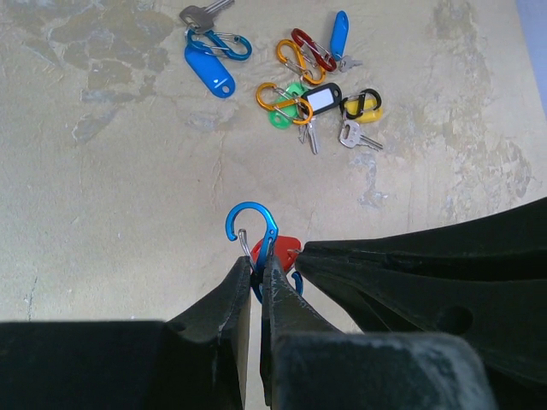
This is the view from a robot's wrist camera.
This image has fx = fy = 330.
[request] Between the surface at column 427, row 233 and the surface at column 328, row 127, what's the distance? No need to be exact. Tell me briefly.
[reply] 22 cm or so.
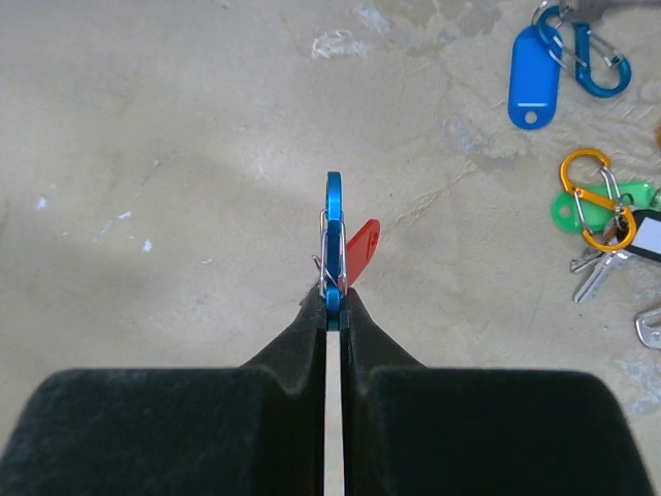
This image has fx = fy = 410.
[request] Between the surface at column 506, row 318 and the surface at column 371, row 142, what's the distance? No need to be exact. Tell me briefly.
[reply] 12 cm or so.
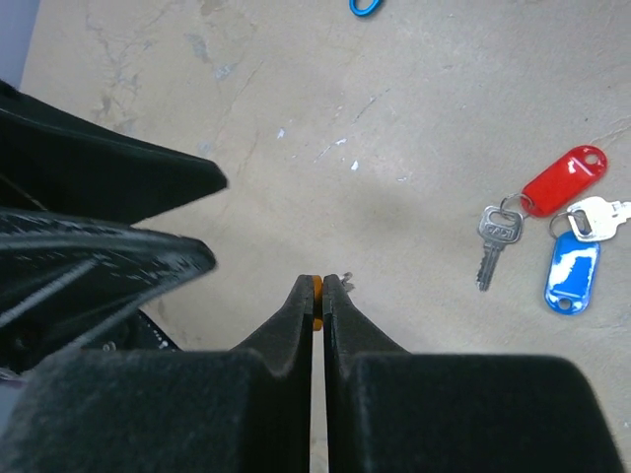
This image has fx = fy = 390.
[request] Between the surface at column 329, row 308 and the surface at column 83, row 189, what's the distance? No need to be exact. Tell me briefly.
[reply] 12 cm or so.
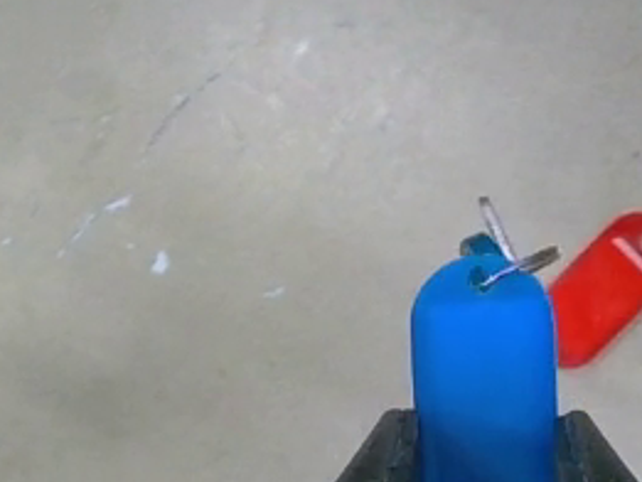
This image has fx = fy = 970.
[request] Between the surface at column 210, row 50 and the surface at column 45, row 387, what's the distance? No need to be exact. Tell me briefly.
[reply] 12 cm or so.
